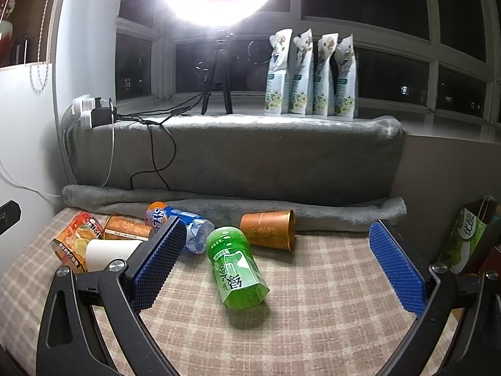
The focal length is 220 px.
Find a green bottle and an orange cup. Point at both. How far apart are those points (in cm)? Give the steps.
Green bottle: pixel (235, 271), depth ≈ 23.9 cm
Orange cup: pixel (268, 230), depth ≈ 32.9 cm
Offset across the image ≈ 4.5 cm
Depth offset = 32.9 − 23.9 = 9.0 cm
Straight-line distance = √(offset across the image² + depth offset²) = √(4.5² + 9.0²) = 10.1 cm
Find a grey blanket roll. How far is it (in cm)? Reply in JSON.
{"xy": [239, 208], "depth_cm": 39.4}
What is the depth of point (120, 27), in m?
0.58
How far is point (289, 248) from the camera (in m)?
0.33
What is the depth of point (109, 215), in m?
0.39
